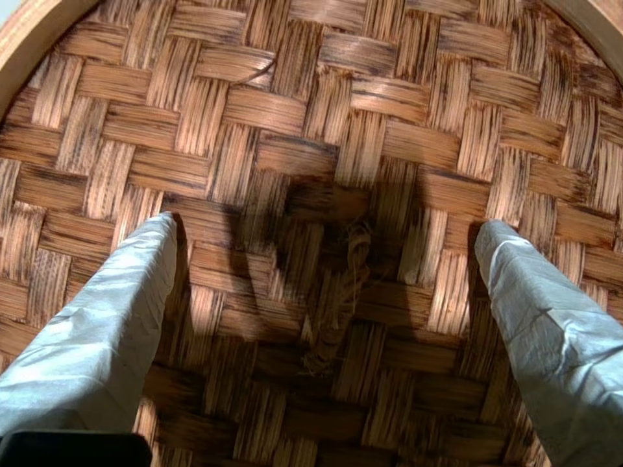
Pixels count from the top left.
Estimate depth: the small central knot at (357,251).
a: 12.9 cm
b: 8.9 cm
a
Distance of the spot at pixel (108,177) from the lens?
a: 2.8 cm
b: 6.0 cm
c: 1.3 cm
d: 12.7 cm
d
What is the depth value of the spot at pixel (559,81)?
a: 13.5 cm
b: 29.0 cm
a
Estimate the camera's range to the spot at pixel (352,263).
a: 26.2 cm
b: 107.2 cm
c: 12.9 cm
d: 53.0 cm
c
